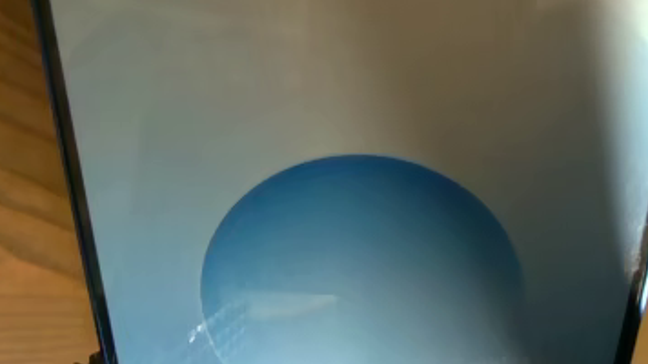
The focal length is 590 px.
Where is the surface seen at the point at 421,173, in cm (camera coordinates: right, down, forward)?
(1.2, -0.1, 7.2)

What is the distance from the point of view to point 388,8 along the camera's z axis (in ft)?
0.215

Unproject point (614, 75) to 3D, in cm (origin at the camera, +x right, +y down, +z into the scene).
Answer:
(3.3, -1.2, 6.5)

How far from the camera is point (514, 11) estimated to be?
64mm

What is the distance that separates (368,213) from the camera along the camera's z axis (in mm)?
75

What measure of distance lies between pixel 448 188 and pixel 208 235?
32mm

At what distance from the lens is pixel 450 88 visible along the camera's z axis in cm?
6.8

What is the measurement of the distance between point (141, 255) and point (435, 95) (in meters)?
0.044

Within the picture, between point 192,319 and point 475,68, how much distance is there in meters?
0.051

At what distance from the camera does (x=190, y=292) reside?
8.2 centimetres

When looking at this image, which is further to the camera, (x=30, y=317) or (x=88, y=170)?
(x=30, y=317)

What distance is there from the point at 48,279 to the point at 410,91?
231 millimetres

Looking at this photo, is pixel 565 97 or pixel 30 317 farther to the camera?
pixel 30 317

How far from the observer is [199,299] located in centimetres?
8.2

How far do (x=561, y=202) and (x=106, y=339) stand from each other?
0.213ft

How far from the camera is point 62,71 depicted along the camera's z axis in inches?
2.84

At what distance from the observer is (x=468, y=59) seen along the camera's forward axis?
0.067 meters

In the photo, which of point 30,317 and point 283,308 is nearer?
point 283,308

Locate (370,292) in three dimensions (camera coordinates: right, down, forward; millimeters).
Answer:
(6, 15, 79)

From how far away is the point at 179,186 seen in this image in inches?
3.00
